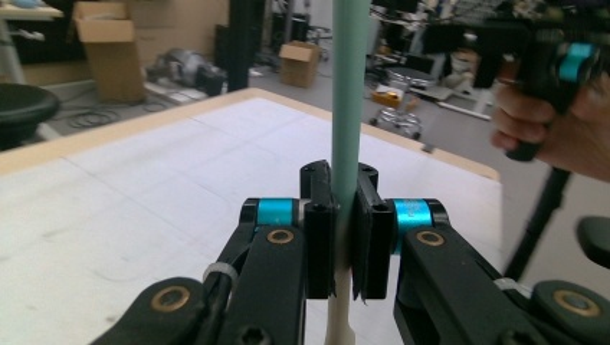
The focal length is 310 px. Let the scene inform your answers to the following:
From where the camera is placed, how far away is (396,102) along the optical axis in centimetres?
274.8

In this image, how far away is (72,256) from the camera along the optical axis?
267mm

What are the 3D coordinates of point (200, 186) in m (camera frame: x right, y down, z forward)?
(-0.127, 0.017, 0.380)

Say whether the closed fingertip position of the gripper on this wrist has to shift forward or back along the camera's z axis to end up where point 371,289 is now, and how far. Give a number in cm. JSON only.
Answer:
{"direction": "back", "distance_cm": 3.0}

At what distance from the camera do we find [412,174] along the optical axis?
48.6 cm

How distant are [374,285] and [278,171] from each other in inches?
14.06

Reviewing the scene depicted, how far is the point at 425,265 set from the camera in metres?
0.062

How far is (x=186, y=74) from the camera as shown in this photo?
94.25 inches

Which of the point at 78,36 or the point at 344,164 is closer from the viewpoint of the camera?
the point at 344,164

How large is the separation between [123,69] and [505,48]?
2308 mm

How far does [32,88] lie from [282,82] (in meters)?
2.240

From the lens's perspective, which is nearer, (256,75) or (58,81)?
(58,81)

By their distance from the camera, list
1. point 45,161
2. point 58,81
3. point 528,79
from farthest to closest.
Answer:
point 58,81 → point 45,161 → point 528,79

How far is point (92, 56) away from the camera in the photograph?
1.912 meters

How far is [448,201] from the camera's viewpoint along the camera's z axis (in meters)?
0.434

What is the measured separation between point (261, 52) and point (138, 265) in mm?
3840

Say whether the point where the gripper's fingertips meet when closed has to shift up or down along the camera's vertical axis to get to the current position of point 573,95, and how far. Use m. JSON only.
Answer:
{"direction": "up", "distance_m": 0.062}

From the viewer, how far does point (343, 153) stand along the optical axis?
0.084 m

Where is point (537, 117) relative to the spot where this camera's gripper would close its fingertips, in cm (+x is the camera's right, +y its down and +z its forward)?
(16.9, -5.0, 12.5)

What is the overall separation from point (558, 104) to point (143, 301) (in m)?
0.286

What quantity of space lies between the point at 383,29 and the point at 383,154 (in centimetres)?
393.5

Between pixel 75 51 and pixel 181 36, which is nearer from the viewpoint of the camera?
pixel 75 51

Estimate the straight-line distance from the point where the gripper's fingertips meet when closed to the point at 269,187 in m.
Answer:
0.291

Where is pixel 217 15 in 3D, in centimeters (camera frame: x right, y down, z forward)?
(-88.2, -159.0, 313.9)

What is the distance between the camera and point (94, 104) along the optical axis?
81.07 inches

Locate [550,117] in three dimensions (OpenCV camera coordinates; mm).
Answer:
(186, -42, 235)

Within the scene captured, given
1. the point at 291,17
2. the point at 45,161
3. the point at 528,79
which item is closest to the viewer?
the point at 528,79
